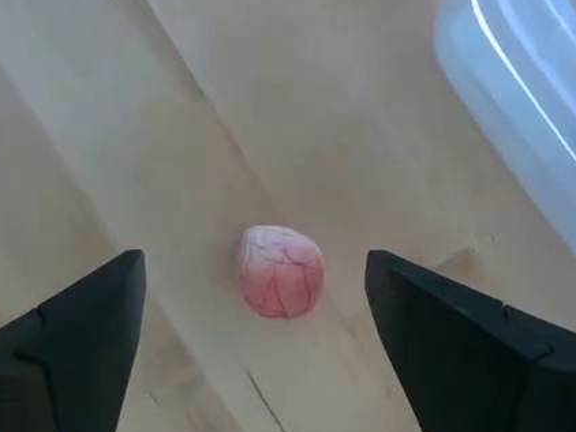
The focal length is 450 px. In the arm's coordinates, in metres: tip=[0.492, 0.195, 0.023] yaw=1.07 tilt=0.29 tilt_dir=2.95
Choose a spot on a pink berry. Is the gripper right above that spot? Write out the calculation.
Pink berry: pixel (279, 274)
Going straight down, the gripper lands at: (268, 267)
Error right in the picture: about 0.002 m
Error up in the picture: about -0.002 m
Picture right, in the arm's axes = (cos(yaw), sin(yaw)) = (cos(1.07), sin(1.07)) = (0.480, 0.877)
Picture up, in the arm's axes = (-sin(yaw), cos(yaw)) = (-0.877, 0.480)
Move = error right * picture right + error up * picture up = 0.002 * (0.480, 0.877) + (-0.002) * (-0.877, 0.480) = (0.003, 0.001) m
New position = tip + move = (0.492, 0.195) + (0.003, 0.001) = (0.495, 0.196) m
Length of the move = sqrt(0.003^2 + 0.001^2) = 0.003 m
Lined up (within 0.02 m)? 0.003 < 0.02, so yes
